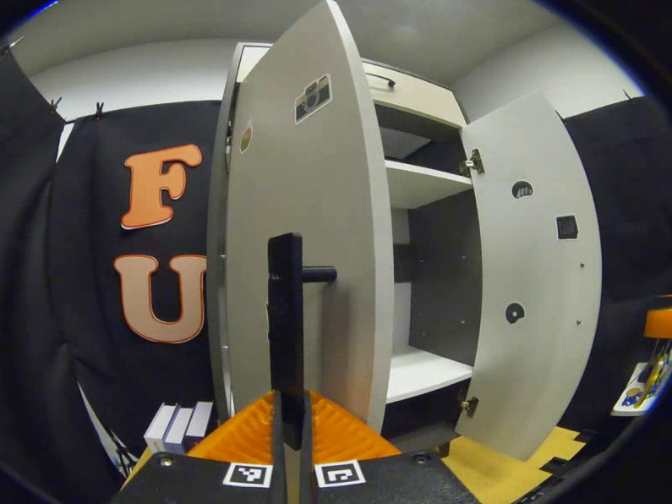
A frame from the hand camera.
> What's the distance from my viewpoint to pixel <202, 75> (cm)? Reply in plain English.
Pixel <202, 75> appears at a camera distance of 69.4 centimeters.
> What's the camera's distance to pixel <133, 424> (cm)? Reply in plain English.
From where the picture was taken, pixel <133, 424> is about 48.4 centimeters away.
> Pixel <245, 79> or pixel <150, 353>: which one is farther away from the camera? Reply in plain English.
Out of pixel <245, 79> and pixel <150, 353>, the one further from the camera is pixel <150, 353>.
